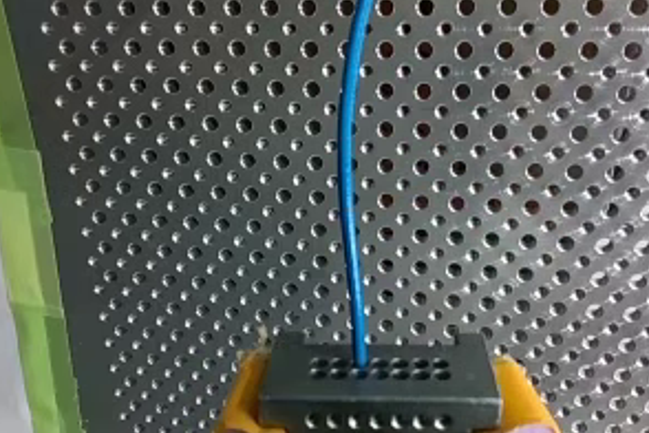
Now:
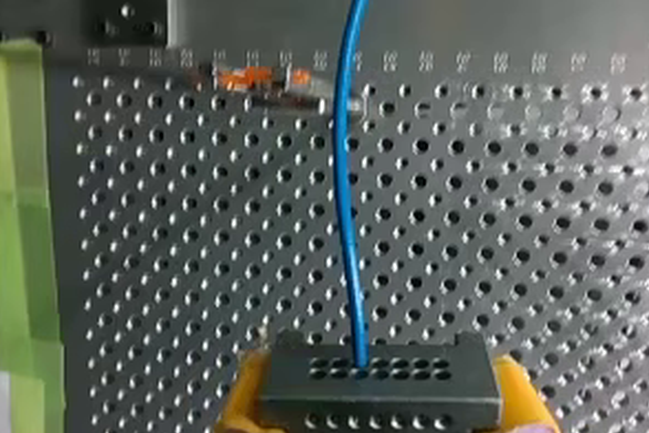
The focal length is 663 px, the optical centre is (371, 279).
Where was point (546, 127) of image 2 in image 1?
out of view
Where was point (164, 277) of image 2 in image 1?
[138, 62]
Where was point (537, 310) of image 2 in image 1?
[566, 74]
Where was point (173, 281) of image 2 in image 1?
[148, 67]
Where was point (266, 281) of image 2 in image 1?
[253, 60]
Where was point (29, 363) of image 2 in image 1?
[7, 173]
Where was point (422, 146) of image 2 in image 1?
out of view
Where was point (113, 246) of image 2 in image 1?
[76, 29]
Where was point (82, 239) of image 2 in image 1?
[41, 23]
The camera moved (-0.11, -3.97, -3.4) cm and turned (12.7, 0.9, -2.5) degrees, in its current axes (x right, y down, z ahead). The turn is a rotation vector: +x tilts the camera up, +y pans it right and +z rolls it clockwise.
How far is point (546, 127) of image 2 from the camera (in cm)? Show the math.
In image 1: out of view, so can't triangulate
Depth ≈ 36.0 cm
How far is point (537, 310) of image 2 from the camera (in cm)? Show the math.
In image 1: (566, 74)
Lens distortion: small
With the camera's turn undone = (566, 74) rotated by (-12.7, -0.9, 2.5) degrees = (552, 235)
Disparity in y = 235 - 310 = -75 px
Pixels from centre = 235 - 279 = -44 px
Depth = (focal length × move down - pixels from centre × move ahead) / disparity = (663 × (-3.97) - (-44) × (-3.4)) / (-75) = (-2632.11 - 149.6) / (-75) = -2781.71 / (-75) = 37.1 cm
